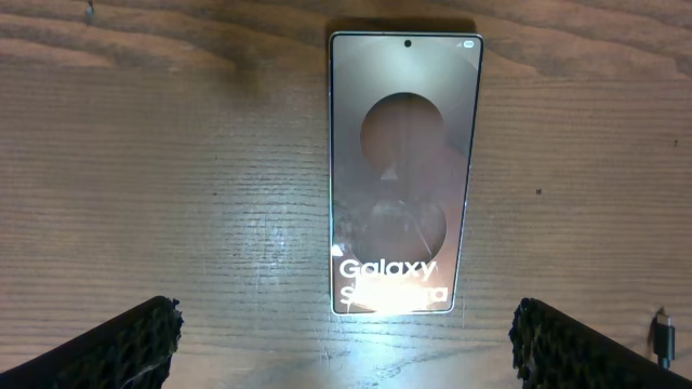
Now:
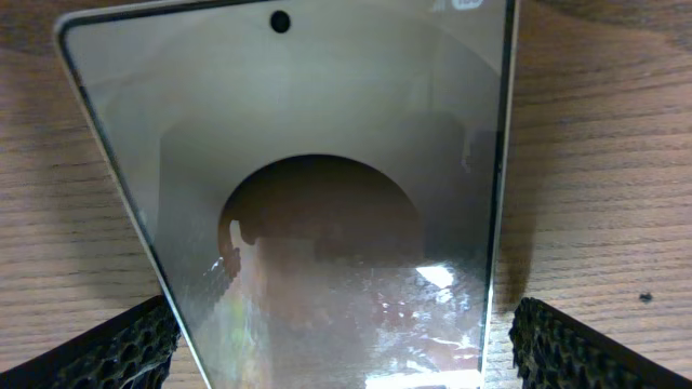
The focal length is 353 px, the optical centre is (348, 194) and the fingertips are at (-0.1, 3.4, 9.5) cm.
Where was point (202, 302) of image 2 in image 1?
[344, 155]
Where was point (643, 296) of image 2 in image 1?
[538, 191]
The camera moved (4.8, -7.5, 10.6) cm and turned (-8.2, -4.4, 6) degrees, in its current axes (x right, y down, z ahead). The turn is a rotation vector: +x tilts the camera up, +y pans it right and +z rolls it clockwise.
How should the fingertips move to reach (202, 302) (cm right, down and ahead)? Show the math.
Same point in image 1: (344, 155)
Lens distortion: small
With the camera's turn undone = (344, 155) rotated by (8.2, 4.4, -6) degrees = (365, 102)
Parallax in y = 102 − 302 = -200 px
Pixels from centre = 102 − 194 = -92 px
Depth = (focal length × move down − pixels from centre × move ahead) ÷ parallax = (353 × (-7.5) − (-92) × 10.6) ÷ (-200) = (-2647.5 − (-975.2)) ÷ (-200) = -1672.3 ÷ (-200) = 8.4 cm
Right of the camera = (x − centre x) × depth ÷ focal length = (202 − 348) × 8.4 ÷ 353 = -3.5 cm
Down from the camera = (y − centre y) × depth ÷ focal length = (302 − 194) × 8.4 ÷ 353 = 2.6 cm
From the fingertips = (right, down, depth) − fingertips = (-3.5, 2.6, 8.4) − (-0.1, 3.4, 9.5) = (-3.4, -0.8, -1.1) cm
Between the fingers? maybe
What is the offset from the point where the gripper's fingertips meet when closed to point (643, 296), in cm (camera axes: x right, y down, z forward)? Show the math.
Same point in image 1: (538, 191)
Lens distortion: small
With the camera's turn undone = (538, 191) rotated by (8.2, 4.4, -6) degrees = (574, 116)
Parallax in y = 116 − 296 = -180 px
Pixels from centre = 116 − 194 = -78 px
Depth = (focal length × move down − pixels from centre × move ahead) ÷ parallax = (353 × (-7.5) − (-78) × 10.6) ÷ (-180) = (-2647.5 − (-826.8)) ÷ (-180) = -1820.7 ÷ (-180) = 10.1 cm
Right of the camera ≈ 8.6 cm
Down from the camera ≈ 3.0 cm
From the fingertips = (right, down, depth) − fingertips = (8.6, 3.0, 10.1) − (-0.1, 3.4, 9.5) = (8.7, -0.4, 0.6) cm
Between the fingers? no
